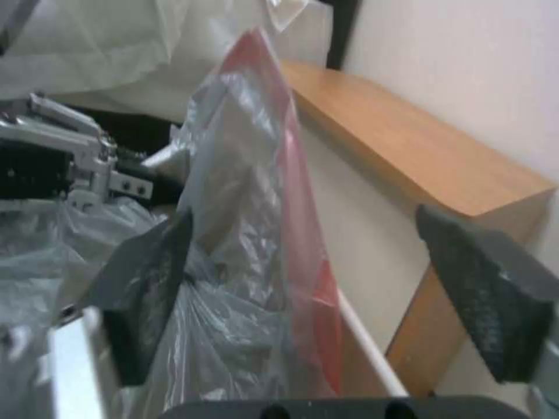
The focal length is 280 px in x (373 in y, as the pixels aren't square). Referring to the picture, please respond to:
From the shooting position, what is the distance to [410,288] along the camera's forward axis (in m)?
0.283

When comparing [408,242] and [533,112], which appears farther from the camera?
[533,112]

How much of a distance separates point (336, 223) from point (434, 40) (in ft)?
1.284

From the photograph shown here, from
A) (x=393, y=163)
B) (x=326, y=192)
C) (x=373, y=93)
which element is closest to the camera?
(x=393, y=163)

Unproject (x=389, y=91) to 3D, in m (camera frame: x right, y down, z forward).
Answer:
(0.241, -0.194, 0.619)

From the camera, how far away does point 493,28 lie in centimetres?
46.6

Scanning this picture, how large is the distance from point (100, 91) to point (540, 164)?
2.265 feet

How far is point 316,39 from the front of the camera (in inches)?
25.53

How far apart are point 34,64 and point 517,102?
70.4cm

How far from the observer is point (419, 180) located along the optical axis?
10.41 inches

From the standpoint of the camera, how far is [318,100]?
37.9 centimetres

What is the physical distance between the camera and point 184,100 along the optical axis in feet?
1.724

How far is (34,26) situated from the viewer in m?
0.341

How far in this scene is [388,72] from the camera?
625mm

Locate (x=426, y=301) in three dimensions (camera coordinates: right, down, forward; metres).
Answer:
(0.146, 0.069, 0.281)

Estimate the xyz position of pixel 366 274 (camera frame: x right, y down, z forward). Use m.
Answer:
(0.100, 0.057, 0.325)

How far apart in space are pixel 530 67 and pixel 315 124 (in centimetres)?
36.0

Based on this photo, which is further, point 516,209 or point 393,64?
point 393,64

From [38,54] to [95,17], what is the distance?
7.7 centimetres

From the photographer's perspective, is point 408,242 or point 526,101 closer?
point 408,242

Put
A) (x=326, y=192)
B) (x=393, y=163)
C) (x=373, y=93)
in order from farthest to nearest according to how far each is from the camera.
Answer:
(x=373, y=93) > (x=326, y=192) > (x=393, y=163)

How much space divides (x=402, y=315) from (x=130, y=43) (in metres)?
0.440

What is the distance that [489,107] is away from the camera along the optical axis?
48.1 cm
